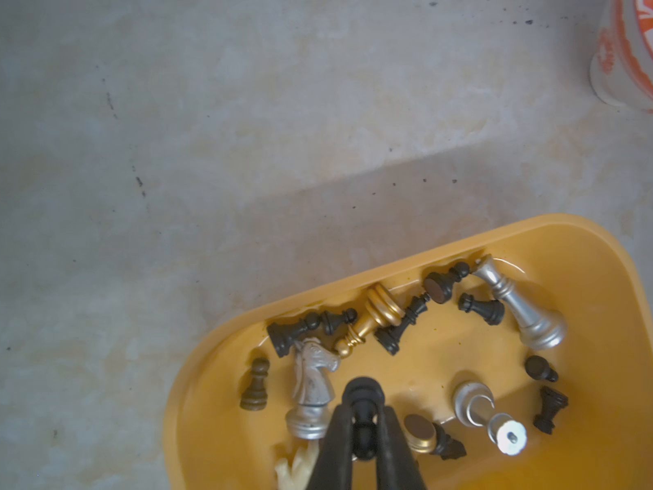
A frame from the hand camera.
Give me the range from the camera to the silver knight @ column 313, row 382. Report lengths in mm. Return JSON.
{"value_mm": 164}
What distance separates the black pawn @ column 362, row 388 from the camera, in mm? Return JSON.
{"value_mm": 94}
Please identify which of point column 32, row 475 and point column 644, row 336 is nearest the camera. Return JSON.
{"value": "point column 644, row 336"}
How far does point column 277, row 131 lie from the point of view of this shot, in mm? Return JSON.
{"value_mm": 196}
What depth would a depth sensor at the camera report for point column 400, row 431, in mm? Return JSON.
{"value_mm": 75}
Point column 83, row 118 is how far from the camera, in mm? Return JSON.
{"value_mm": 194}
